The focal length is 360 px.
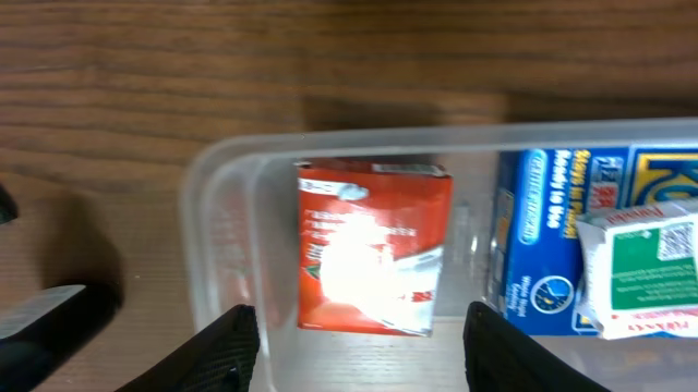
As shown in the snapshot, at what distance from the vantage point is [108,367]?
239mm

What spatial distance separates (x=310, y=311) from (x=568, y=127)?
16.1 centimetres

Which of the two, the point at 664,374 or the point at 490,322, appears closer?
the point at 490,322

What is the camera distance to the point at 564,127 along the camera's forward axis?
18.0 cm

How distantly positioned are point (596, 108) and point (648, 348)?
0.15 meters

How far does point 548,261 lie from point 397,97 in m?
0.11

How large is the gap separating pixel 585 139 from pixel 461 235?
3.03 inches

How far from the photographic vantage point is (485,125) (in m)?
0.19

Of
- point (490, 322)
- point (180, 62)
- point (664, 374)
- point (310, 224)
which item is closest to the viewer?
point (490, 322)

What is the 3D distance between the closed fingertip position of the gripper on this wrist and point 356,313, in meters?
0.08

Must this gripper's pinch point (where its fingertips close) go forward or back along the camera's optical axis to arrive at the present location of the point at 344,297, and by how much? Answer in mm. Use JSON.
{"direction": "forward", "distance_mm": 78}

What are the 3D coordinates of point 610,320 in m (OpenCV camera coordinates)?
(0.108, 0.052, 0.146)

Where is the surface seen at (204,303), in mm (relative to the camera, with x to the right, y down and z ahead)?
(-93, 67, 222)

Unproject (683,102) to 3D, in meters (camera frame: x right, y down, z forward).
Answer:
(0.168, -0.048, 0.178)

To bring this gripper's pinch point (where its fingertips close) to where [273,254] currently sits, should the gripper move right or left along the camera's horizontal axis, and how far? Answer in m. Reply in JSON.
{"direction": "left", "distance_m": 0.046}

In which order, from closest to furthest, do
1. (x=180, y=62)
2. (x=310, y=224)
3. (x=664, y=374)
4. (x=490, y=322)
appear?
(x=490, y=322), (x=310, y=224), (x=180, y=62), (x=664, y=374)

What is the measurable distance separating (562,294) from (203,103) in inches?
8.29

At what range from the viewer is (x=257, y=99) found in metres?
0.19

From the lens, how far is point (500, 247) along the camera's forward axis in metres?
0.18

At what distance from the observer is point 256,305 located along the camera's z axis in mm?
221

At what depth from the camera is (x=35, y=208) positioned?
211 millimetres

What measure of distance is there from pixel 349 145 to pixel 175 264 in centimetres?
13.0

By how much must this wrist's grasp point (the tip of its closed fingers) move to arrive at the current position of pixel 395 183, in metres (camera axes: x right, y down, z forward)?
(0.020, -0.040, 0.060)

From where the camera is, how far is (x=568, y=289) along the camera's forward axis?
0.17 meters

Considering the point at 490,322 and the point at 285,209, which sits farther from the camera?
the point at 285,209

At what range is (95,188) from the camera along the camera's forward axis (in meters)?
0.21
